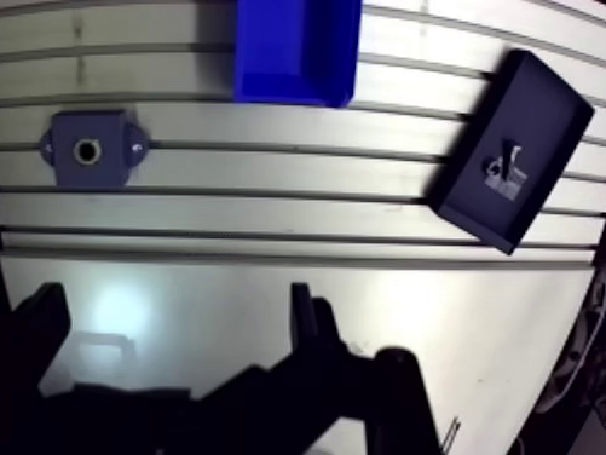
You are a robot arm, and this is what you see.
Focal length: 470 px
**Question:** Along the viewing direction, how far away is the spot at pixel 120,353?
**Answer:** About 21.2 in

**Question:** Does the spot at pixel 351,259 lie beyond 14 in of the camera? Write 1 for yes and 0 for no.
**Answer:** 1

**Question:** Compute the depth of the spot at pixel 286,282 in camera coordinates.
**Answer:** About 20.5 in

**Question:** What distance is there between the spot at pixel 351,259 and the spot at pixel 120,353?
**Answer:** About 12.2 in

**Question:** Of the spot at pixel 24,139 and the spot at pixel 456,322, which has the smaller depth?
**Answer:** The spot at pixel 24,139

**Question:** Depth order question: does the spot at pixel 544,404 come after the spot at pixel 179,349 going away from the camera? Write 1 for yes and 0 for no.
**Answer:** 1

